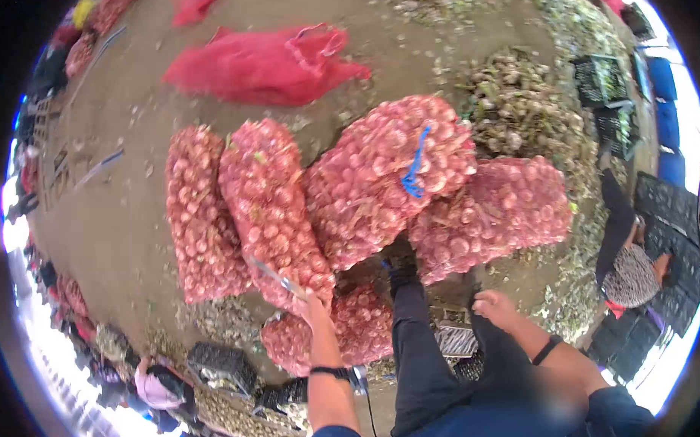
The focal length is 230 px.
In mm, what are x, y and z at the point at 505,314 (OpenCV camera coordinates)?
(338, 216, 401)

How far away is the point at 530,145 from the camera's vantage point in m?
0.695

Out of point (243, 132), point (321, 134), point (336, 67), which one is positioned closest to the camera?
point (243, 132)

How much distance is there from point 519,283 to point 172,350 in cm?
254.8

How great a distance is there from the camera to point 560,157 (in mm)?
642

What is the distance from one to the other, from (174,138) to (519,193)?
1252 millimetres

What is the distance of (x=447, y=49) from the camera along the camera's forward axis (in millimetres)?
719

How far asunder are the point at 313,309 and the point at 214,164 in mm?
612

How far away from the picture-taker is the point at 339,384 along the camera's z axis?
38.3 centimetres

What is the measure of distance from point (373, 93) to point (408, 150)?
0.342 metres

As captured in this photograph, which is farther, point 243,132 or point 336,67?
point 336,67

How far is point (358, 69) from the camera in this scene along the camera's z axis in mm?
757

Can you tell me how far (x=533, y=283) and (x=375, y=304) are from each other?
3.471 feet

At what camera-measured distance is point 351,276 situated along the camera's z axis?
3.472 ft

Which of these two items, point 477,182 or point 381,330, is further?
point 381,330

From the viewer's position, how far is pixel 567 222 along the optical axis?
2.138 ft

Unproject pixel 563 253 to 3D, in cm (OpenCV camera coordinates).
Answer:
(138.6, 24.5, 103.9)

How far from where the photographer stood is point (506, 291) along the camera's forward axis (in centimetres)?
109.2

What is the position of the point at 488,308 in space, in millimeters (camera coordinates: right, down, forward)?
(322, 215, 450)

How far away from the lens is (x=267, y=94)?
759mm

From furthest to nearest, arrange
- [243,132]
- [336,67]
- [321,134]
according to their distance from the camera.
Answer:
1. [321,134]
2. [336,67]
3. [243,132]

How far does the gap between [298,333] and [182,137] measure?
96.0cm
